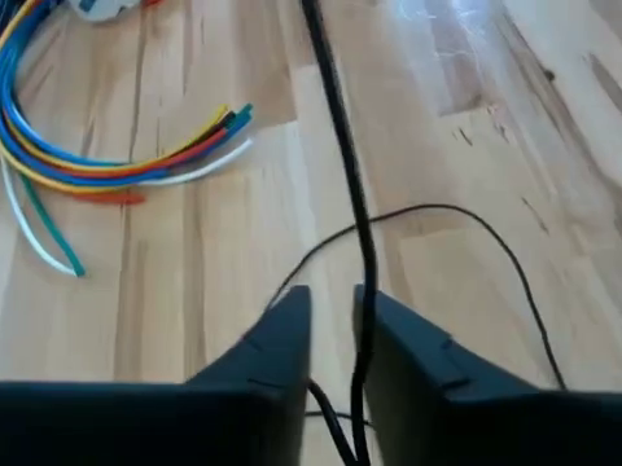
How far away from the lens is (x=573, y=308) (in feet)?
0.712

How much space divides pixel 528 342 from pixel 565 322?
0.021 metres

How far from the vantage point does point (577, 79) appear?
28.2 cm

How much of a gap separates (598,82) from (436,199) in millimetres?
134

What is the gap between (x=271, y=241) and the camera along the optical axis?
0.261 meters

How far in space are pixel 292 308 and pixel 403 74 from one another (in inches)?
10.41

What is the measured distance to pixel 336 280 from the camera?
24.3 cm

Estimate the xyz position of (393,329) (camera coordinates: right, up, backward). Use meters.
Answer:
(0.015, -0.018, -0.077)

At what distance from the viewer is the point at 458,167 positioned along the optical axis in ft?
0.870

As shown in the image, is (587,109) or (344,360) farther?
(587,109)

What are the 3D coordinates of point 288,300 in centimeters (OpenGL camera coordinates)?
(-0.5, -1.5, -9.3)

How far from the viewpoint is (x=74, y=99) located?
1.163 ft

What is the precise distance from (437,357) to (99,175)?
0.294 m

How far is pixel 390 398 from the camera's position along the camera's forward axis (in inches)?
2.89

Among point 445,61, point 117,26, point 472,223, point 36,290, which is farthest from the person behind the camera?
point 117,26

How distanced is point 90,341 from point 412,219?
209 millimetres

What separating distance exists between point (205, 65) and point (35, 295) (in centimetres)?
22.1

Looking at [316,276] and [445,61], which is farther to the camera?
[445,61]

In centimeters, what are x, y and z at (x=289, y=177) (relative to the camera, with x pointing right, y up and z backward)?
(-1.5, 3.7, -28.1)

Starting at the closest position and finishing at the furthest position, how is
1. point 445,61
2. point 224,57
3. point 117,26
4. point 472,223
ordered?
point 472,223 → point 445,61 → point 224,57 → point 117,26

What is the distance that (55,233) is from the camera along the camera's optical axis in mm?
286

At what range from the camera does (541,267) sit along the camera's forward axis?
0.752ft

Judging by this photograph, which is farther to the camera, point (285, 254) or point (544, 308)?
point (285, 254)
